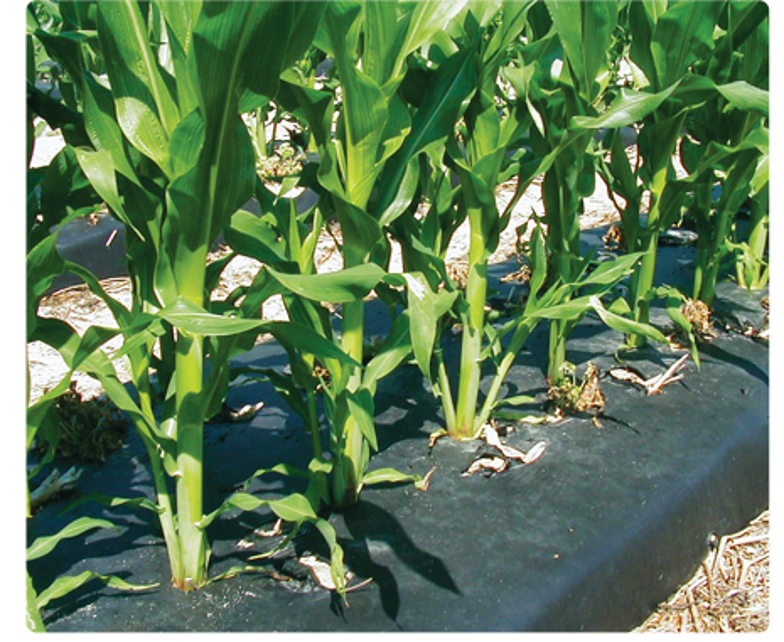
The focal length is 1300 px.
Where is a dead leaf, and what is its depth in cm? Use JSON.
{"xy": [326, 575], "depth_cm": 125.9}
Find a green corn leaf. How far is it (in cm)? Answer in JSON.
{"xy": [240, 326], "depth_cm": 108.9}
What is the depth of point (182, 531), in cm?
122.7
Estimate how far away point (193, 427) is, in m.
1.209
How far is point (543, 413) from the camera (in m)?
1.572
